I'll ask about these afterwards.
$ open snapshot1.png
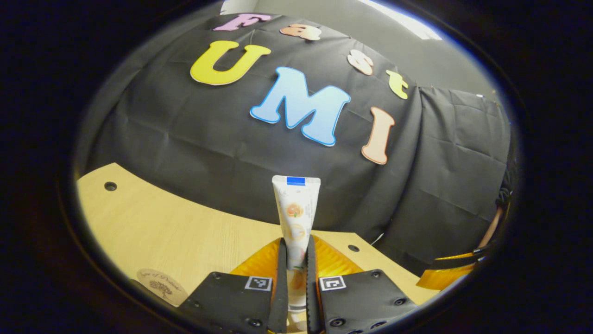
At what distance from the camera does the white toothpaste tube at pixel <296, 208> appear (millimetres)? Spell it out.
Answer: Ninety-seven millimetres
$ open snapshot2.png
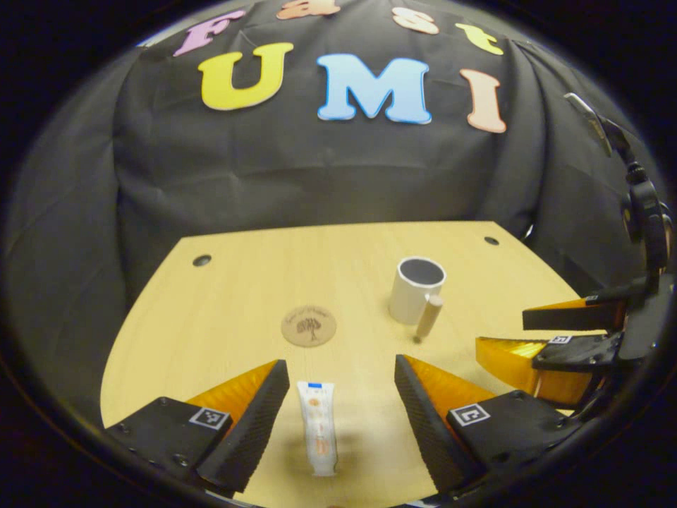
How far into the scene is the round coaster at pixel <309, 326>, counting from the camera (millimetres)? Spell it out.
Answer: Four hundred thirteen millimetres
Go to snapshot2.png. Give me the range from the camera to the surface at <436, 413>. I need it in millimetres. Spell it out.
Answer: Sixty-seven millimetres
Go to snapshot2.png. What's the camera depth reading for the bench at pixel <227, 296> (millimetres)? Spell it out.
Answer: Four hundred eighty-two millimetres
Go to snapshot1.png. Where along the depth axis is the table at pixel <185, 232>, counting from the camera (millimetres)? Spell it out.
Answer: Two hundred seventy-nine millimetres
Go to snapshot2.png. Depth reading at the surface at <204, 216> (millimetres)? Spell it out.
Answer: Eight hundred twenty-five millimetres
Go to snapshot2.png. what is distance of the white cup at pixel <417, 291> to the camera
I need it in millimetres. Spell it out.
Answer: Three hundred forty-one millimetres
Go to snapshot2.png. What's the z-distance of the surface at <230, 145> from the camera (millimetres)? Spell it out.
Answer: Six hundred seventy-six millimetres
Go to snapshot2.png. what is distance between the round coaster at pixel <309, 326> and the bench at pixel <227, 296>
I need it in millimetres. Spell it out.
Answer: Two hundred twenty-three millimetres
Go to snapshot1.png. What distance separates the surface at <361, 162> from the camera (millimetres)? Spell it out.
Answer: Eight hundred seventeen millimetres
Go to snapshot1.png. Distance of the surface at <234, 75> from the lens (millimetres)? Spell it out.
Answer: Five hundred six millimetres
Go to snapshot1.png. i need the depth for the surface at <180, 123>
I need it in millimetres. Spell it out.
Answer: Four hundred seventy-six millimetres
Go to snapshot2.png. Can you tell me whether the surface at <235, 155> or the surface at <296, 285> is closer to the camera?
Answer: The surface at <296, 285>
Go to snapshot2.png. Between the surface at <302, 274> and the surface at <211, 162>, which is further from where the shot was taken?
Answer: The surface at <211, 162>
